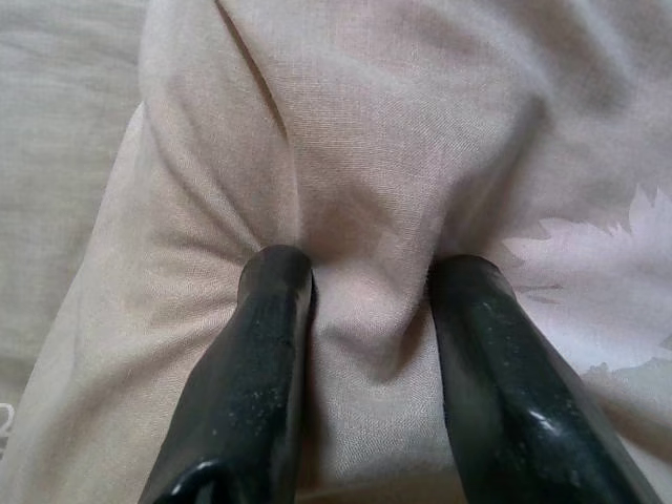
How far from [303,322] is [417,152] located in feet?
0.123

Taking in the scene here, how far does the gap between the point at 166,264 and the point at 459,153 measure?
2.94 inches

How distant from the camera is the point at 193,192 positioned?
102mm

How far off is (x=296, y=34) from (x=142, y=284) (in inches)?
2.76

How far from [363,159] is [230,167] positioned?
0.036 meters

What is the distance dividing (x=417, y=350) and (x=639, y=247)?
2.28 inches

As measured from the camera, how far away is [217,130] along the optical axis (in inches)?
3.88

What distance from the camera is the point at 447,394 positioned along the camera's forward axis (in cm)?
7.2

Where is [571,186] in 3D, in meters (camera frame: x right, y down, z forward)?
(0.053, -0.015, 0.095)

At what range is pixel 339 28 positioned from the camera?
8.5 centimetres

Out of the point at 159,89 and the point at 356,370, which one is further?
the point at 159,89

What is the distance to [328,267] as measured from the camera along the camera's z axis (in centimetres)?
9.6

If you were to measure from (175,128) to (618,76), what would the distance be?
101 millimetres

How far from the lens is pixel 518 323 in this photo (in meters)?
0.068

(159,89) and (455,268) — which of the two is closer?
(455,268)

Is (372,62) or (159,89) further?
(159,89)

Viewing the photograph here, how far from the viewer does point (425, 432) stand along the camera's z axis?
7.7 centimetres

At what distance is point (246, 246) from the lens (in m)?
0.103

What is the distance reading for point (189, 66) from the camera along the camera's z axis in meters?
0.100

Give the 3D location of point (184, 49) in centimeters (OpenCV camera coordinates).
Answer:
(-3.8, -4.8, 10.1)

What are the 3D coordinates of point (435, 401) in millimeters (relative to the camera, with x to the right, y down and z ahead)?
(18, 28, 79)
